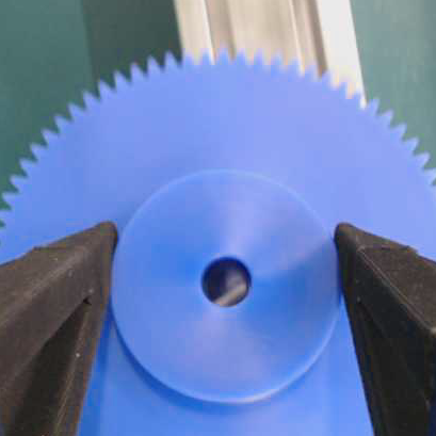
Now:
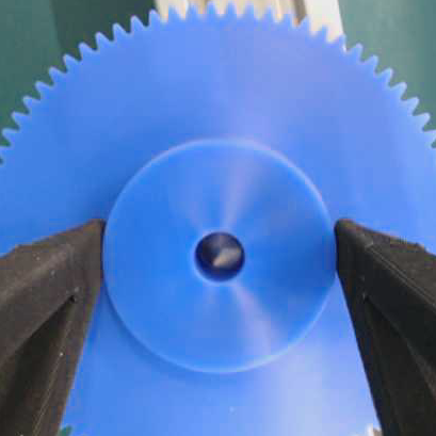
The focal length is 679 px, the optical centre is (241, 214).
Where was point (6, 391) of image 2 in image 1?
on the gripper
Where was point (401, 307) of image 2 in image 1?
on the gripper
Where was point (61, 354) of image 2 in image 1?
moved
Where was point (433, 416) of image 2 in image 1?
on the gripper
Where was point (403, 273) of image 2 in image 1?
on the gripper
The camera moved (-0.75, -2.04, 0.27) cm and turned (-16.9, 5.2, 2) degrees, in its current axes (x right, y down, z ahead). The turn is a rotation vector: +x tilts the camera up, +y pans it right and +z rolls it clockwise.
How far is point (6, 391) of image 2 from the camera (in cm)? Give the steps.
Match in image 1: it moves with the camera, so can't triangulate
Estimated depth: about 12.9 cm
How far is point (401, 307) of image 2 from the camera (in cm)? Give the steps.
Match in image 1: it moves with the camera, so can't triangulate
Estimated depth: about 11.4 cm
